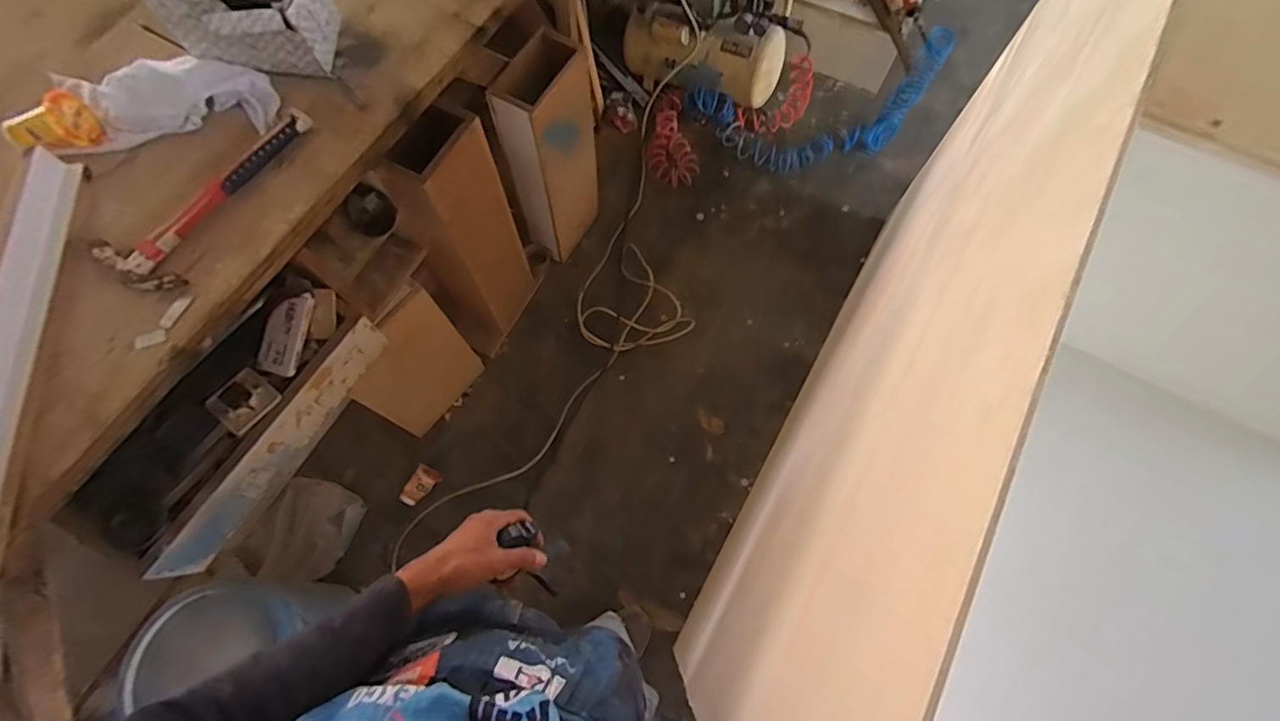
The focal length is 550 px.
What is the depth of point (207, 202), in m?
0.744
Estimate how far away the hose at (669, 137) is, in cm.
176.6
